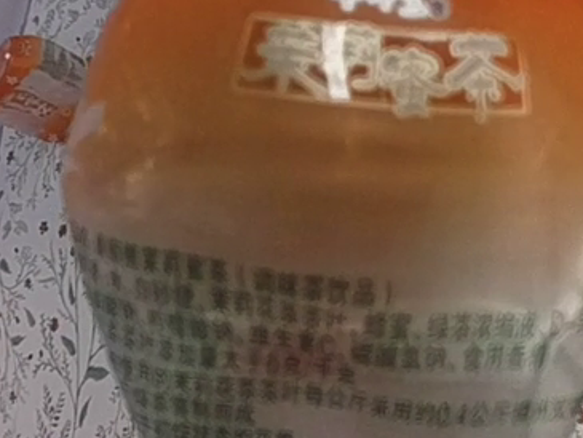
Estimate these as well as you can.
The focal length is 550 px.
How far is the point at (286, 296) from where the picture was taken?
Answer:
approx. 44 mm
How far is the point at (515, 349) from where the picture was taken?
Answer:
approx. 42 mm
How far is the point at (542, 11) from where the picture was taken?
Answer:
approx. 40 mm
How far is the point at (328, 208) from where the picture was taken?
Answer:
approx. 41 mm
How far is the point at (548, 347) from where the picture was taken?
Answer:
approx. 42 mm
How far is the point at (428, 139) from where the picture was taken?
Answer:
approx. 40 mm
